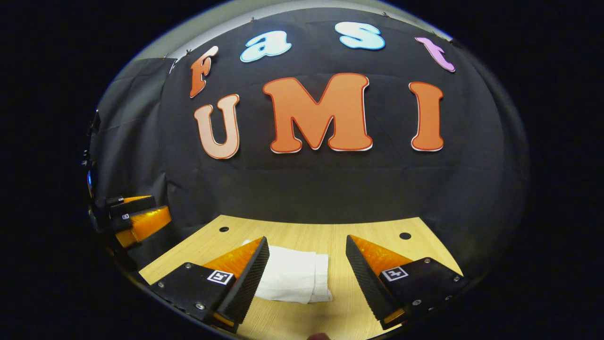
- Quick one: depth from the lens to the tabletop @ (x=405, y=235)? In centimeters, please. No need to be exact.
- 45 centimeters
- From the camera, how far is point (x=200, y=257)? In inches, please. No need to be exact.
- 16 inches
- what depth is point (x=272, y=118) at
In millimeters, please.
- 498 millimeters
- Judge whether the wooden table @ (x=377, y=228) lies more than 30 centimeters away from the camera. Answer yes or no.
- yes
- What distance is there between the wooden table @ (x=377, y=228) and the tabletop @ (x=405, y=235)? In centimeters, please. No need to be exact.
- 13 centimeters
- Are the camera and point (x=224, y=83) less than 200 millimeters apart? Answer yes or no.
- no
